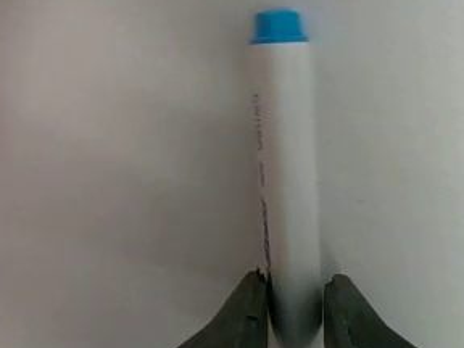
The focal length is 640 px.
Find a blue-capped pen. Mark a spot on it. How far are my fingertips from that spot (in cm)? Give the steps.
Where the fingertips would meet: pixel (296, 287), depth ≈ 14.9 cm
Blue-capped pen: pixel (292, 189), depth ≈ 13.0 cm
Ahead = object depth - fingertip depth = 13.0 - 14.9 = -1.9 cm
Right of the fingertips ≈ 0.0 cm
Down from the fingertips ≈ -2.3 cm
Distance = √(ahead² + right² + down²) = √((-1.9)² + 0.0² + (-2.3)²) = 3.0 cm
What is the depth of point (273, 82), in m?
0.123
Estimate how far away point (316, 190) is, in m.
0.135
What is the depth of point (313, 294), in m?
0.138
